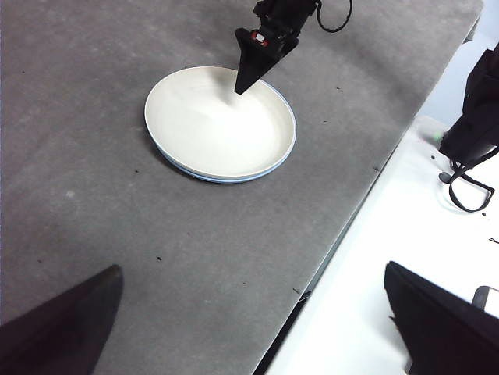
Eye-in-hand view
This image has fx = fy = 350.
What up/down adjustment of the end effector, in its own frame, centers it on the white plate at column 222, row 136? Down: 3.5 centimetres.
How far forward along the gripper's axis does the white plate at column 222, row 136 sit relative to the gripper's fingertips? 38.4 centimetres.
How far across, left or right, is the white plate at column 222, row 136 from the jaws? Left: 4.7 centimetres.
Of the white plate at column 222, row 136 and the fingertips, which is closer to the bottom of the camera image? The fingertips.
